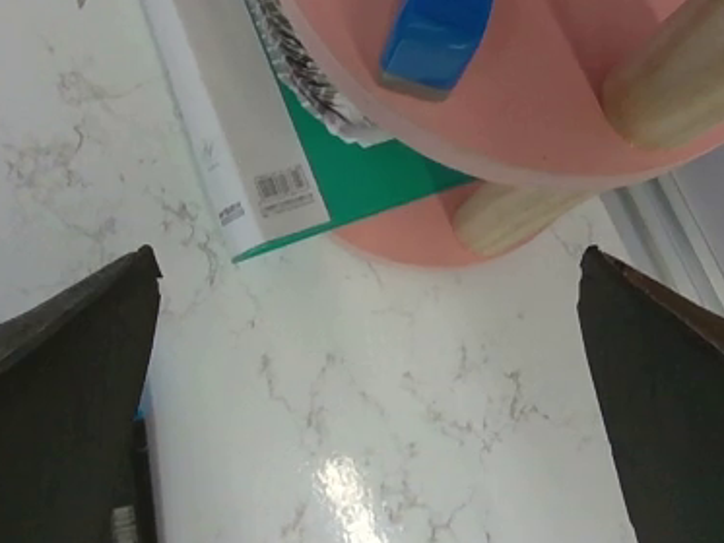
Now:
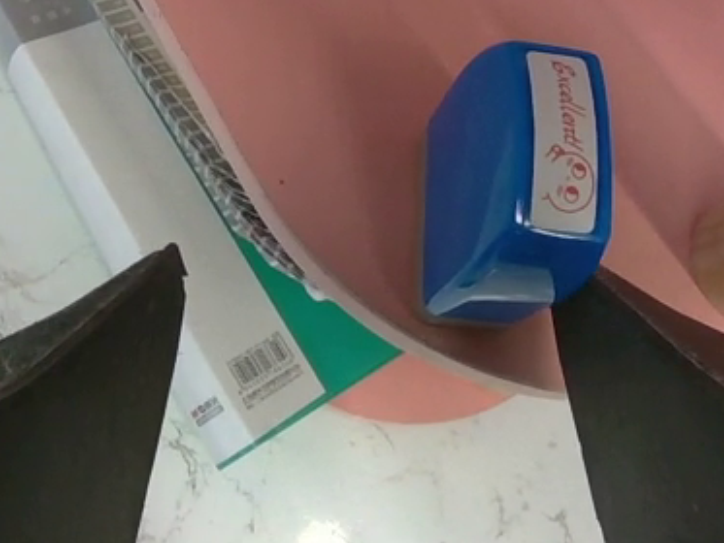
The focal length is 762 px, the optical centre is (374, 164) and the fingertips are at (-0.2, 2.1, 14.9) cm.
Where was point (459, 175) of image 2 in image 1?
out of view
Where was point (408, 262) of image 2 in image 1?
[379, 41]
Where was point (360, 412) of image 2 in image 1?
[357, 244]
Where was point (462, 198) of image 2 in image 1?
out of view
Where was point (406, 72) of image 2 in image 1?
out of view
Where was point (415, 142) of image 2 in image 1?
out of view
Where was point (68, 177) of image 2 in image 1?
[153, 13]
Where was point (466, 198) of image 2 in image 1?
out of view
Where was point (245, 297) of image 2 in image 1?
[278, 132]
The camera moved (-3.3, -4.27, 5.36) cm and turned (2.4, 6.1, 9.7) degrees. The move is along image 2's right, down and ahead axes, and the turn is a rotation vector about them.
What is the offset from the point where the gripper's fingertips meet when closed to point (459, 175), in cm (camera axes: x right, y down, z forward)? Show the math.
In image 1: out of view, so can't triangulate
Depth ≈ 13.6 cm
Right of the camera = (x - centre x) · depth / focal length = (459 - 374) · 13.6 / 762 = 1.5 cm
Down from the camera = (y - centre y) · depth / focal length = (175 - 164) · 13.6 / 762 = 0.2 cm
Offset = (right, down, depth) - fingertips = (1.5, 0.2, 13.6) - (-0.2, 2.1, 14.9) = (1.7, -1.9, -1.3) cm
Between the fingers? no
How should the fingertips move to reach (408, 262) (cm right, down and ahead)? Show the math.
In image 1: (379, 41)
Lens distortion: small
With the camera's turn undone = (379, 41) rotated by (-2.4, -6.1, -9.7) degrees = (280, 81)
Shift in y = 81 - 262 = -181 px
Pixels from centre = 81 - 164 = -83 px
Depth = (focal length · move down - pixels from centre · move ahead) / shift = (762 · (-4.27) - (-83) · 5.36) / (-181) = (-3253.74 - (-444.88)) / (-181) = -2808.86 / (-181) = 15.5 cm
Right of the camera = (x - centre x) · depth / focal length = (408 - 374) · 15.5 / 762 = 0.7 cm
Down from the camera = (y - centre y) · depth / focal length = (262 - 164) · 15.5 / 762 = 2.0 cm
Offset = (right, down, depth) - fingertips = (0.7, 2.0, 15.5) - (-0.2, 2.1, 14.9) = (0.9, -0.1, 0.6) cm
Between the fingers? yes
